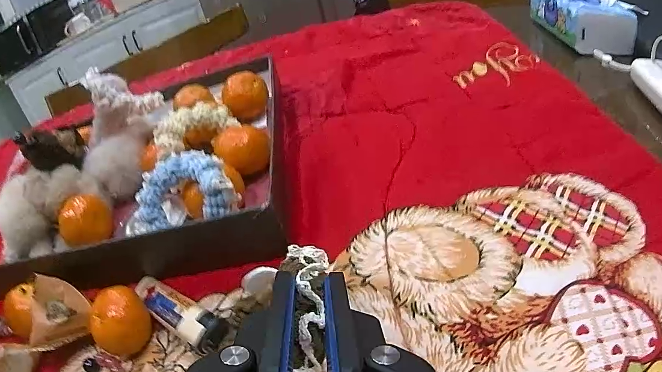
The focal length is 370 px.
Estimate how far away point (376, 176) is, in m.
0.233
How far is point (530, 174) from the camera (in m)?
0.198
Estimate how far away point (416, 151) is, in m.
0.242
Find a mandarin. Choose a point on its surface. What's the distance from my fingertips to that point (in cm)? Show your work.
Where the fingertips would meet: at (311, 291), depth ≈ 12.9 cm
Mandarin: at (245, 94), depth ≈ 29.6 cm
Ahead = object depth - fingertip depth = 29.6 - 12.9 = 16.7 cm
Right of the fingertips ≈ -5.4 cm
Down from the fingertips ≈ -11.5 cm
Total distance = √(ahead² + right² + down²) = √(16.7² + (-5.4)² + (-11.5)²) = 21.0 cm
